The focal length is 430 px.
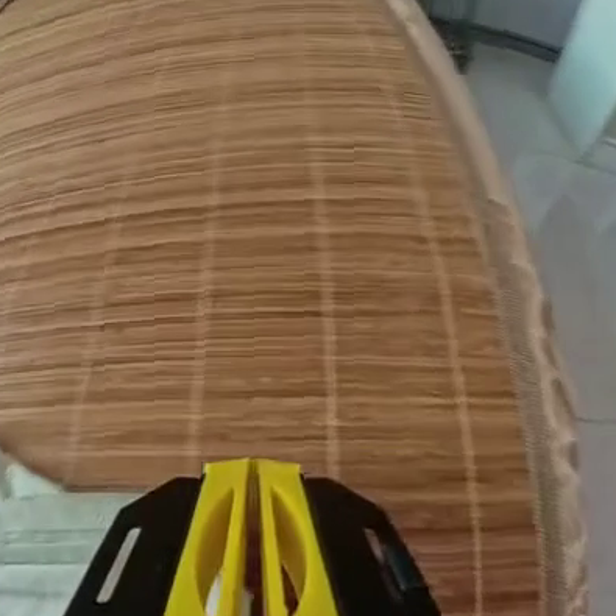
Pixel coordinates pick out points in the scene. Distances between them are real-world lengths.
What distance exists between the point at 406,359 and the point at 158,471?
13.7 centimetres

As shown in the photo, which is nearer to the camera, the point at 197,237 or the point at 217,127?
the point at 197,237

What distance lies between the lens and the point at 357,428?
0.202 metres

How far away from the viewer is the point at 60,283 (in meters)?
0.259

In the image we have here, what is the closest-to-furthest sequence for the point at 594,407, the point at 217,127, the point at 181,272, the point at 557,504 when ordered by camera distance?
the point at 557,504 < the point at 181,272 < the point at 217,127 < the point at 594,407

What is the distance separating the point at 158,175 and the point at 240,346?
0.163 meters

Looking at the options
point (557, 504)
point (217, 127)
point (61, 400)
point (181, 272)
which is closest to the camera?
point (557, 504)

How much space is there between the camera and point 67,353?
0.228m

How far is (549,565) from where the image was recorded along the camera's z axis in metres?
0.164

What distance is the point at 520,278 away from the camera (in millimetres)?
265

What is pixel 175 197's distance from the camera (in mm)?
297

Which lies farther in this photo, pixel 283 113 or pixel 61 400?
pixel 283 113

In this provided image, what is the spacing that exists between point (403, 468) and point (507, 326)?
10.7 centimetres

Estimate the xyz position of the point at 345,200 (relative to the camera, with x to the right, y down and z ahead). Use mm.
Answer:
(24, -71, 291)

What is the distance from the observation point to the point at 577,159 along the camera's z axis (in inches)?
53.65

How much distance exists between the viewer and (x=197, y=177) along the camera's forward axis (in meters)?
0.308

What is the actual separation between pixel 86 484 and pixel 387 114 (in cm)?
34.1

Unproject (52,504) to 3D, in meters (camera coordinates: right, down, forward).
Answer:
(-0.121, 0.083, 0.166)

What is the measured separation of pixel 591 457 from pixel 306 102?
33.09 inches

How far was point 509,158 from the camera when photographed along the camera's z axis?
130.8 centimetres

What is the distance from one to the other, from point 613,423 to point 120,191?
0.999 m

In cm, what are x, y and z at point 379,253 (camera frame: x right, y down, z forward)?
(4.2, -3.3, 26.5)

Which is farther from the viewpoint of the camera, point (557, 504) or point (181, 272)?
point (181, 272)
